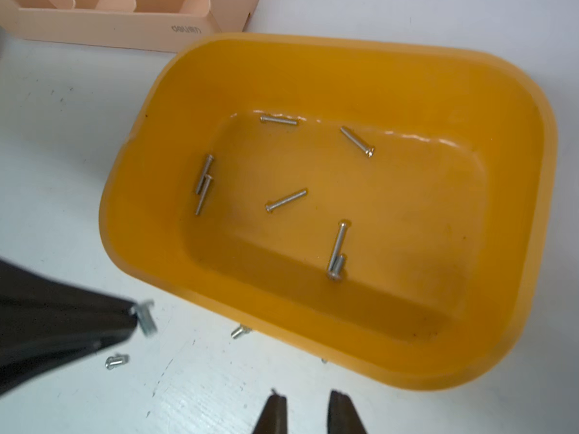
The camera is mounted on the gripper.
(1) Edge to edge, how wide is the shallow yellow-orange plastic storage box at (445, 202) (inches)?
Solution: 6.4 inches
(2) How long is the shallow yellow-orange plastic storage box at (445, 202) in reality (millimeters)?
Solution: 248 millimeters
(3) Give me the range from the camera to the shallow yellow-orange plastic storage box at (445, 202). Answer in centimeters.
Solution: 21.5 centimeters
